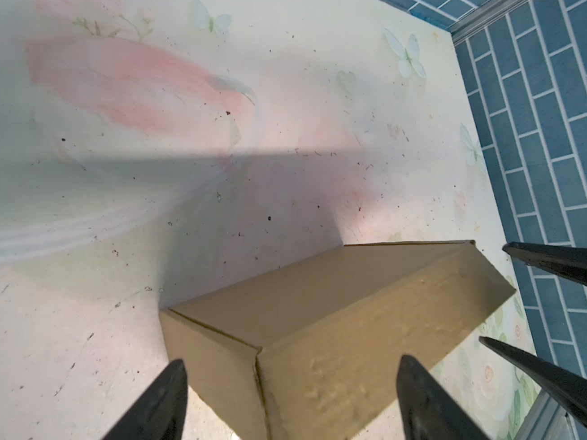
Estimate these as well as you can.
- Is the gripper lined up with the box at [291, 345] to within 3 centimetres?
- yes
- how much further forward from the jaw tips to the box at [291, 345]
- Around 2.4 centimetres forward.
